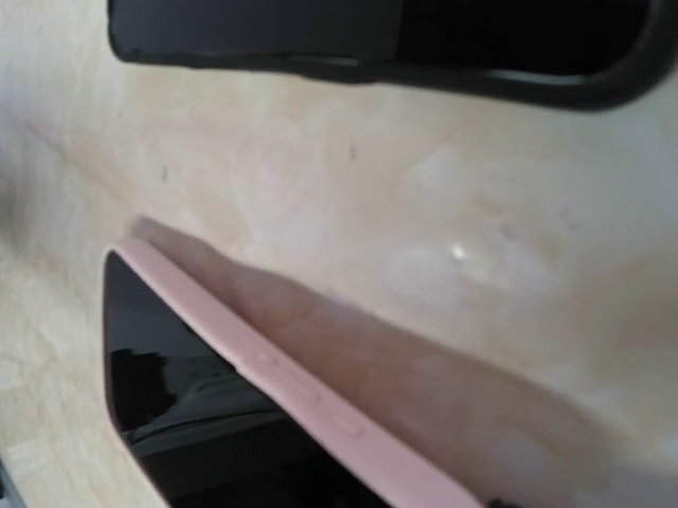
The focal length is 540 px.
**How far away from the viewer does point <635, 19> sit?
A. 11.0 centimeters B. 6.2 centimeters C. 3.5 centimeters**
B

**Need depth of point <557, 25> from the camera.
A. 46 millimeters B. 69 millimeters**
B

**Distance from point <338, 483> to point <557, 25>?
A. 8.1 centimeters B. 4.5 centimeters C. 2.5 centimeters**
A

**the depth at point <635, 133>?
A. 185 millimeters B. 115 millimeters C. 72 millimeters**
C

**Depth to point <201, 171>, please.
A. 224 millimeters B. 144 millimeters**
B

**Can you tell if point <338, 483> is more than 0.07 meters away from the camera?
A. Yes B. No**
A

